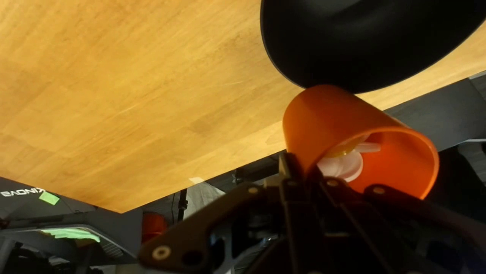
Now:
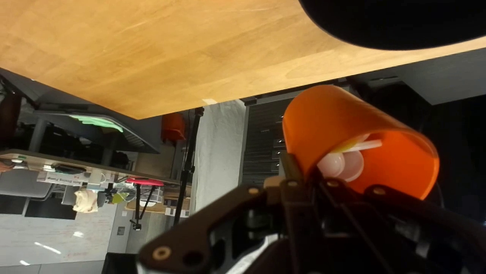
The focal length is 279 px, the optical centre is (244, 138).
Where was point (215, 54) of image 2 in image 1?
[199, 129]
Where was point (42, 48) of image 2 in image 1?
[32, 144]
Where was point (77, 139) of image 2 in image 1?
[46, 259]
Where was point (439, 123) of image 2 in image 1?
hidden
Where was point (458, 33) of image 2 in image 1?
[399, 73]
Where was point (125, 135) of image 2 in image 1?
[102, 245]
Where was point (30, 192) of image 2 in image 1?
out of view
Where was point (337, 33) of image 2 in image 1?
[305, 84]
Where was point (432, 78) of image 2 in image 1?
hidden
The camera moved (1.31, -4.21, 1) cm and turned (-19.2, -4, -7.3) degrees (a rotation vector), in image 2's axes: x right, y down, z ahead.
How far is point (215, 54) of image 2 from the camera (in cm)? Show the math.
In image 1: (199, 129)
Lens distortion: small
Without the rotation = (199, 129) rotated by (19.2, 4, 7.3) degrees = (224, 26)
Disparity in y = 26 - 54 = -28 px
Pixels from centre = 26 - 138 = -112 px
Depth = (focal length * move down - pixels from centre * move ahead) / disparity = (279 * (-4.21) - (-112) * 1) / (-28) = (-1174.59 - (-112)) / (-28) = -1062.59 / (-28) = 37.9 cm
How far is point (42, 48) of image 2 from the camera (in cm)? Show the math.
In image 1: (32, 144)
Lens distortion: small
Without the rotation = (32, 144) rotated by (19.2, 4, 7.3) degrees = (56, 23)
Disparity in y = 23 - 48 = -25 px
Pixels from centre = 23 - 138 = -115 px
Depth = (focal length * move down - pixels from centre * move ahead) / disparity = (279 * (-4.21) - (-115) * 1) / (-25) = (-1174.59 - (-115)) / (-25) = -1059.59 / (-25) = 42.4 cm
